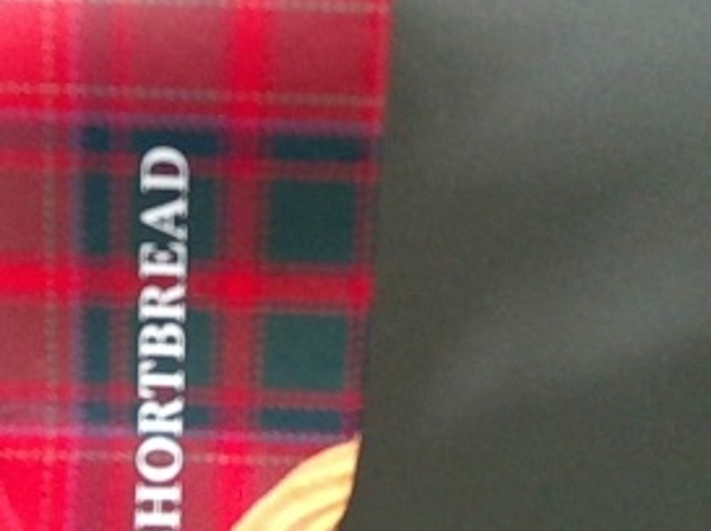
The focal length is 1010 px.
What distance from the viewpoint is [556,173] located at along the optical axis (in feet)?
0.65

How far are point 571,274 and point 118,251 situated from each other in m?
0.13

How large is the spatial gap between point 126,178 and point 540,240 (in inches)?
5.01

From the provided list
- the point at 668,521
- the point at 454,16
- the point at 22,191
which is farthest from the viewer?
the point at 668,521

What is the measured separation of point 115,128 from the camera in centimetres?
8.5

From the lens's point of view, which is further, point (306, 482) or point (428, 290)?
point (428, 290)

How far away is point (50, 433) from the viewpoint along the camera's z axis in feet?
0.29

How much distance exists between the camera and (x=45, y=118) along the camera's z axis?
0.274 ft

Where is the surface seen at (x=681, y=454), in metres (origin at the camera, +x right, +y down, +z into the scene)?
(0.065, 0.038, 0.210)

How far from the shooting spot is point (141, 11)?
83 millimetres

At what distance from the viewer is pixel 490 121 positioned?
19.6cm

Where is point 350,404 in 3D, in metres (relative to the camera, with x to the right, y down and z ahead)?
(-0.001, 0.013, 0.094)

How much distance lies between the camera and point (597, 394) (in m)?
0.21

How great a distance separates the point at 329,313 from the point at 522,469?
0.424 feet

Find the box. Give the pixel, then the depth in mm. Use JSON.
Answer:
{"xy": [167, 318], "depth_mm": 89}

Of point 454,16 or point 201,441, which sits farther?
point 454,16

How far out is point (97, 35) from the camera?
83mm
